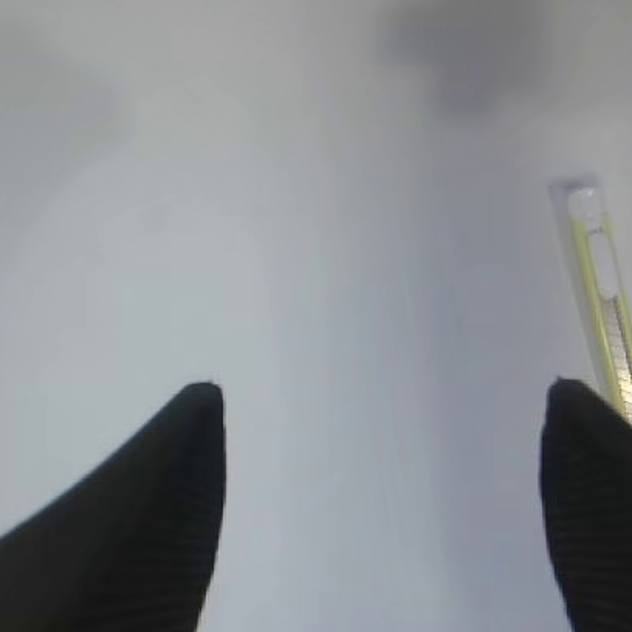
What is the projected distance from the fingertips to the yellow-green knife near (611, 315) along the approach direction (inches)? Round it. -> About 8 in.
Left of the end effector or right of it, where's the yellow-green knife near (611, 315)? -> Right.
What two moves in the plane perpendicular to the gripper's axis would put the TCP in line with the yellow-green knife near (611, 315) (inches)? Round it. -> Right 4 in / down 3 in.
